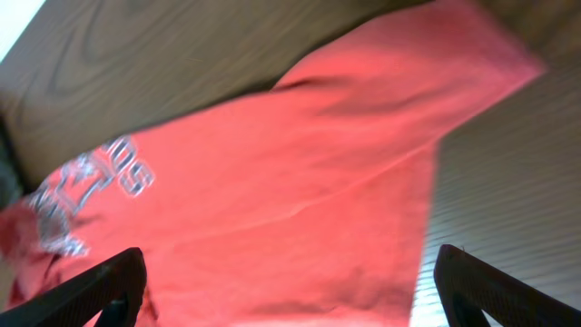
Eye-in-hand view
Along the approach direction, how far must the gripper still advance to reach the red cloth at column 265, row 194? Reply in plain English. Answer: The red cloth at column 265, row 194: 17.6cm.
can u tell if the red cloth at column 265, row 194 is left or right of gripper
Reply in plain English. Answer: I'm going with left.
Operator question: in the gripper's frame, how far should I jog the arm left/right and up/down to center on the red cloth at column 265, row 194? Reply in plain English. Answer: Move 2.3cm left and 7.7cm down.
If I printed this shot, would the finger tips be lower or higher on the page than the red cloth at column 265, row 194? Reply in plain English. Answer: In the shot, the finger tips appear lower than the red cloth at column 265, row 194.
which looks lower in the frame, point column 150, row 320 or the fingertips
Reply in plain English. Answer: In the frame, point column 150, row 320 appears lower than the fingertips.
